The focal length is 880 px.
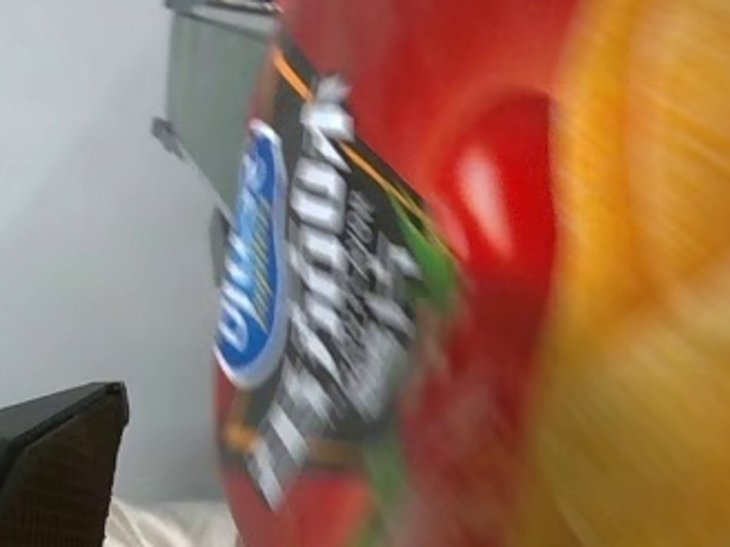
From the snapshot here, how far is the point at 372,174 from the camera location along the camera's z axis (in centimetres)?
13.5

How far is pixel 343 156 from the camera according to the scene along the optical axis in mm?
145

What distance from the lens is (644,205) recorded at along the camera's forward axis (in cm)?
8.2

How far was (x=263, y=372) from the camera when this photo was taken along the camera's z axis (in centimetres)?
17.0

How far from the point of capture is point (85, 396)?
0.310 ft

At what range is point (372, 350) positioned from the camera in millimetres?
130

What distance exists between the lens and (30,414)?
87 millimetres

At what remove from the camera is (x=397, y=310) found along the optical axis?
0.126 meters

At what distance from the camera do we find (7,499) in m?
0.071
